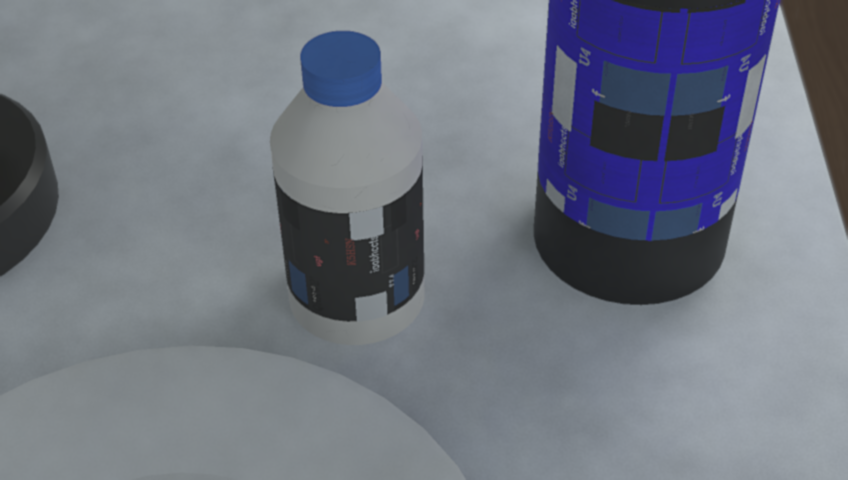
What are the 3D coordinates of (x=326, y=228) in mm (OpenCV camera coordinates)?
(-38, -4, 510)

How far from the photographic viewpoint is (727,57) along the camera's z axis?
1.583 feet

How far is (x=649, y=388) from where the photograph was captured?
21.23 inches

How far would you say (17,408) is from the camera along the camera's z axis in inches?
20.25

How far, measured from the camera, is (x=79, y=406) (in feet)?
1.699

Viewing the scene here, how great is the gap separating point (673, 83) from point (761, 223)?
0.479 ft

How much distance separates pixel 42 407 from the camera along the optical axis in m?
0.516

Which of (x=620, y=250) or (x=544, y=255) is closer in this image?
(x=620, y=250)

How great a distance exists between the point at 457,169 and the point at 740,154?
15.2cm

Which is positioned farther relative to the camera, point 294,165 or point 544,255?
point 544,255

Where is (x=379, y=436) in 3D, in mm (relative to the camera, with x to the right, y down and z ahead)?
(-17, 75, 504)

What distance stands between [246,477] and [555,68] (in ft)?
0.654

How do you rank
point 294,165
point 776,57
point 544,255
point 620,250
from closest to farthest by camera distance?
1. point 294,165
2. point 620,250
3. point 544,255
4. point 776,57

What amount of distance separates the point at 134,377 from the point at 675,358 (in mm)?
223

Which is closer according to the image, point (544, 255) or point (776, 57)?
point (544, 255)

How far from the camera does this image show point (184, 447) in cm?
51.2

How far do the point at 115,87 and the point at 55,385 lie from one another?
21.3 centimetres

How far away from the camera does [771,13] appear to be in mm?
486

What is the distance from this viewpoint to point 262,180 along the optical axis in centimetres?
63.2

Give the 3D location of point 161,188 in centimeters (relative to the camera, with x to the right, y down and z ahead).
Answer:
(-12.6, -2.5, 62.9)

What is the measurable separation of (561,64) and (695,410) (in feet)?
0.491

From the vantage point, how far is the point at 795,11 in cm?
216.9

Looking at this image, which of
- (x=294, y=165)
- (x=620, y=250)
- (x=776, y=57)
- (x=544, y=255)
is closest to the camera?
(x=294, y=165)
